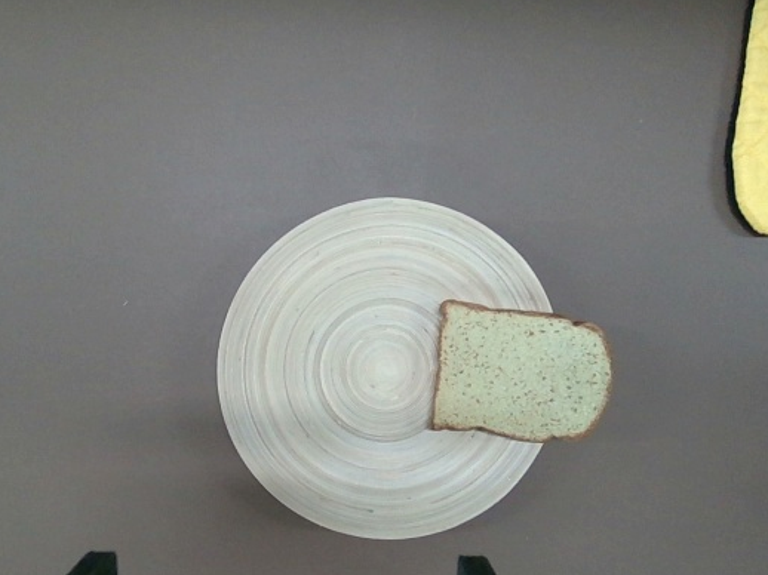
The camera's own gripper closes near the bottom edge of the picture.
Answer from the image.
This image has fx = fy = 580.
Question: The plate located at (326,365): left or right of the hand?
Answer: right

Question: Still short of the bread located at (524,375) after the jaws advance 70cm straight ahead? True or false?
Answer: false

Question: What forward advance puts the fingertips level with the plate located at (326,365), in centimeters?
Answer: 36

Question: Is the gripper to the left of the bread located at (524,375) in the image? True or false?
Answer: true

